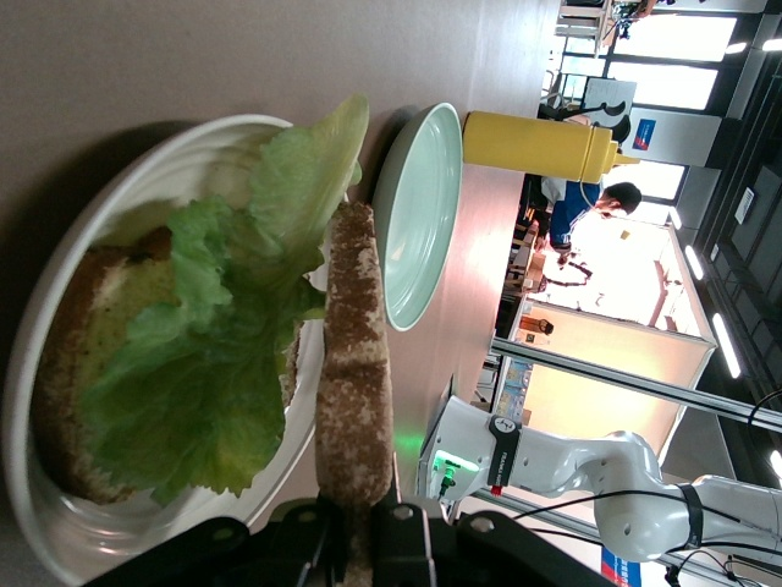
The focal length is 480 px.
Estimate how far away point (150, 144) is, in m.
0.17
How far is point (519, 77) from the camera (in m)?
0.86
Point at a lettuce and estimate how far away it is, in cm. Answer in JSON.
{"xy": [183, 410], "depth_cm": 17.2}
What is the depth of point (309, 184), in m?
0.20
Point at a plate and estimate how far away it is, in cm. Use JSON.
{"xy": [419, 182], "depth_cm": 44.4}
